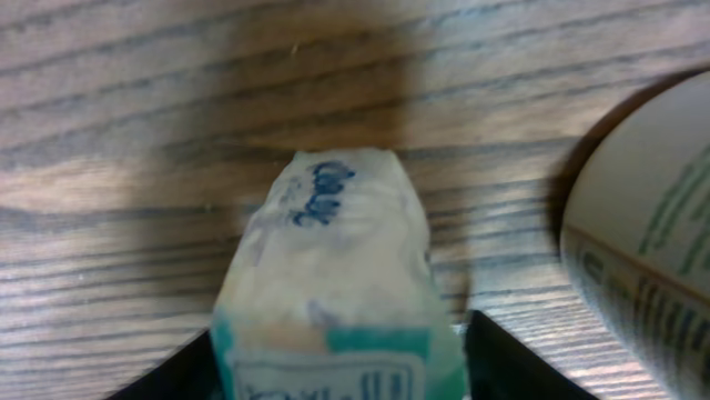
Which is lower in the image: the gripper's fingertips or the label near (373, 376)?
The label near (373, 376).
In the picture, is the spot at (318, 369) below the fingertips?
Yes.
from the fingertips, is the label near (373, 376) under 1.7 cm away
No.
